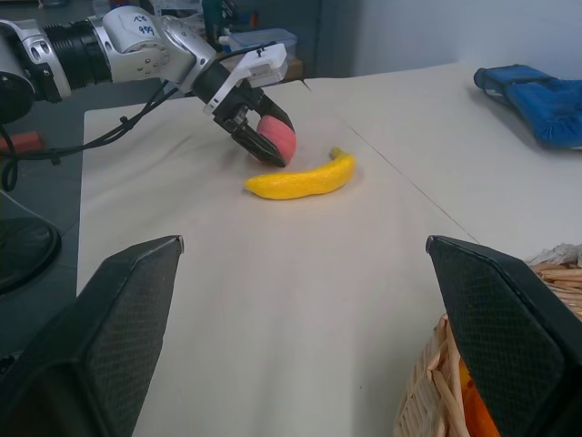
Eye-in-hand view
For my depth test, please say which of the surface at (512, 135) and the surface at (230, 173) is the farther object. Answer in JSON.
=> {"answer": "surface at (512, 135)"}
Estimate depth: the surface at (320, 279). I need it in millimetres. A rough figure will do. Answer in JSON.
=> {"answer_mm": 326}
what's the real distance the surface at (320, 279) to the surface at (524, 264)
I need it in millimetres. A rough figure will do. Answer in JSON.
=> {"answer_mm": 258}
